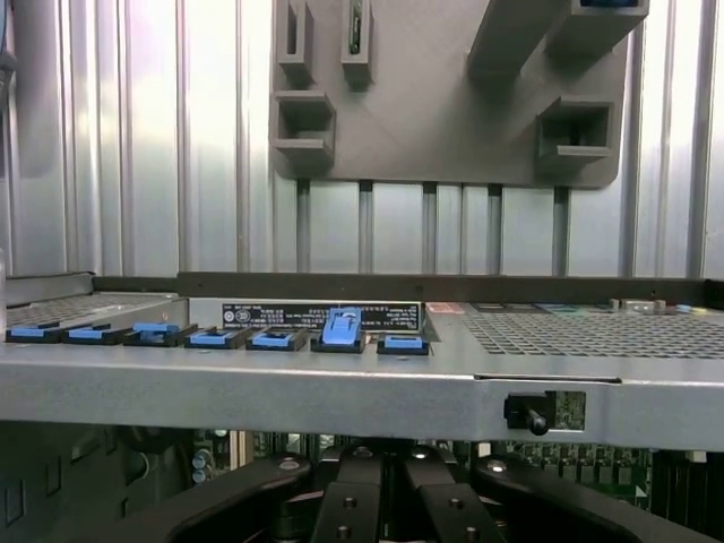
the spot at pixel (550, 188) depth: 0.270 m.
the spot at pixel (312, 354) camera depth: 0.132 m.
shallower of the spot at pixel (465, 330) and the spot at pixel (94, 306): The spot at pixel (465, 330).
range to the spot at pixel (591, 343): 0.152 m.
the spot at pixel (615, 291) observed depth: 0.254 m.
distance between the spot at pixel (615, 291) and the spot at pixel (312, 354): 0.202 m.
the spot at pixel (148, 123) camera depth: 0.284 m.
